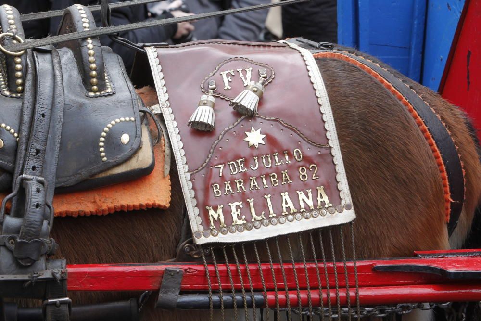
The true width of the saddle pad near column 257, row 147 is 0.41 m.
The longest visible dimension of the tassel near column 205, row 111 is 0.12 m.
